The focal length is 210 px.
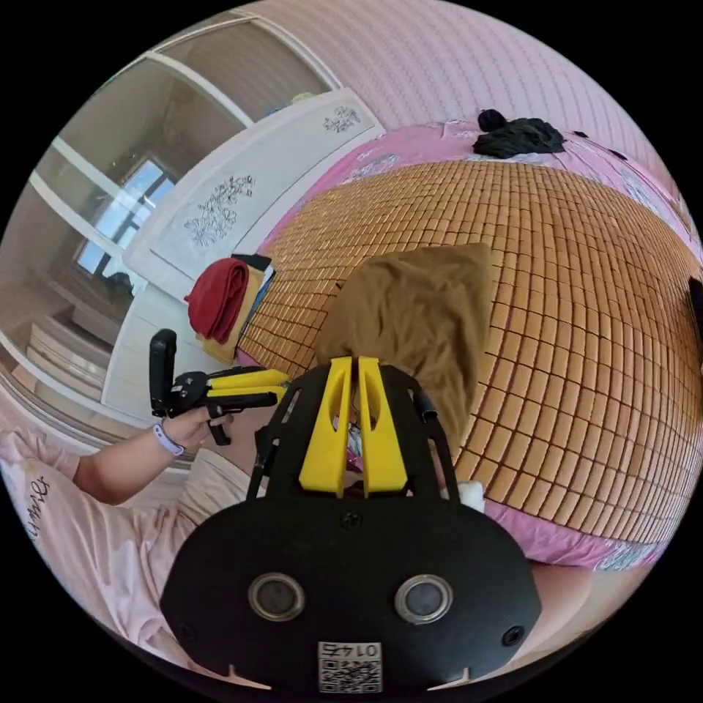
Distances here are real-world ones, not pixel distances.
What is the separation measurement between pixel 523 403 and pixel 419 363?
0.470 feet

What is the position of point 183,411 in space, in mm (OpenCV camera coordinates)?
(-208, 65, 205)

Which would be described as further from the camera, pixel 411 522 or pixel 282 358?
pixel 282 358

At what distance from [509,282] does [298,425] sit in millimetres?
344

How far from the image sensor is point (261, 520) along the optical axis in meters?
0.043

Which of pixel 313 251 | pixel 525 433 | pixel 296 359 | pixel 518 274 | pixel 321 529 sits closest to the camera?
pixel 321 529

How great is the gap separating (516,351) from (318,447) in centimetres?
26.7

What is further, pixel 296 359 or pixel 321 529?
pixel 296 359

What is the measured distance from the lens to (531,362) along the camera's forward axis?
0.195m

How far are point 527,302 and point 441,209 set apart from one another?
0.316 meters

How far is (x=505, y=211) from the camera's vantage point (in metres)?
0.288

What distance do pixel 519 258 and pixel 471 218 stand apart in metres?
0.154

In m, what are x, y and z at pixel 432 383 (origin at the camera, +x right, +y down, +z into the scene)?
(0.108, 0.030, 0.251)

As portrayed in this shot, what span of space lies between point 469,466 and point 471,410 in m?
0.065

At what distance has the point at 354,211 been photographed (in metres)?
0.581

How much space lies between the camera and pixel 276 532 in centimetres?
4.0

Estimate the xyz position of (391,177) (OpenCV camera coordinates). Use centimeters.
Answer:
(16.2, -68.6, 58.7)

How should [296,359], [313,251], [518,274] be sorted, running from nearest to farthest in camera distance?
[518,274]
[296,359]
[313,251]

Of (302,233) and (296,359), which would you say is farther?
(302,233)

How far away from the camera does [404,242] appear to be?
39.2 centimetres

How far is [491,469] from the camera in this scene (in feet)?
0.583

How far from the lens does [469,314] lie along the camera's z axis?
0.829 ft

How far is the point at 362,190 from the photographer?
0.643 metres
